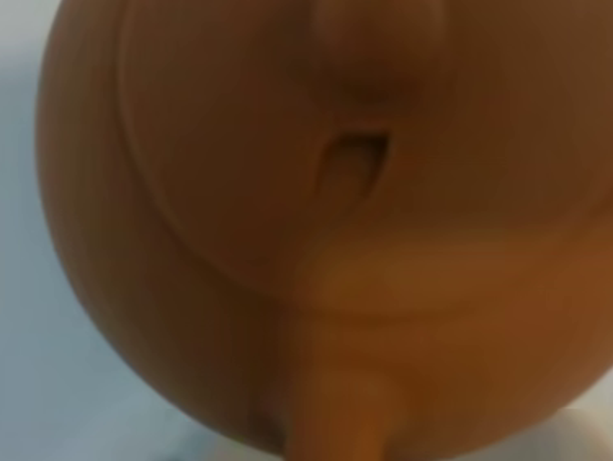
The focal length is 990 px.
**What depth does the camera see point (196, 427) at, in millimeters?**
That's 235 mm.

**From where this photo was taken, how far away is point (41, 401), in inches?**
The depth is 9.5 in.

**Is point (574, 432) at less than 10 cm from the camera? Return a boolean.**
false

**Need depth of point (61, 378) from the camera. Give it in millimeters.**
242 mm.

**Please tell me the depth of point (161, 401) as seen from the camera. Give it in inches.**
Depth: 9.4 in.

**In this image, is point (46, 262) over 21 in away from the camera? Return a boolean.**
false

